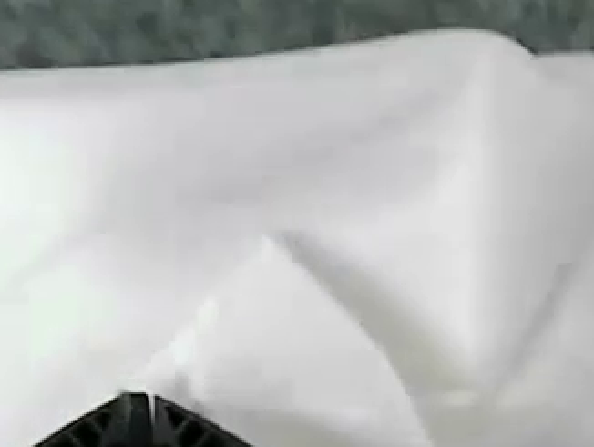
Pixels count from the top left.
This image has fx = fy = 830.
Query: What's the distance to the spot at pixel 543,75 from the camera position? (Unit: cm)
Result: It's 14.0 centimetres away.
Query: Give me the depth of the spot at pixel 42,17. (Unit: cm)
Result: Close to 13.1 centimetres.
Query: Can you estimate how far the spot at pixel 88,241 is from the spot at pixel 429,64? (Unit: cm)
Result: It's about 6.2 centimetres.
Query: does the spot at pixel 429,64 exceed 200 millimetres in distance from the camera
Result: no
